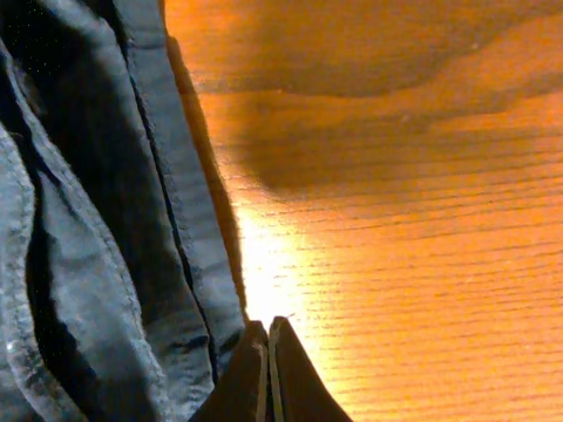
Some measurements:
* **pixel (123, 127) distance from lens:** 13 cm
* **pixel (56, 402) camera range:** 14 cm
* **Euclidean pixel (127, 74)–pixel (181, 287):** 8 cm
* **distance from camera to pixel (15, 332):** 14 cm
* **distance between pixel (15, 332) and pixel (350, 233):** 13 cm
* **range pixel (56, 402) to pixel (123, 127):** 11 cm
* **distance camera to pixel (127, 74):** 12 cm
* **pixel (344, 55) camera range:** 12 cm
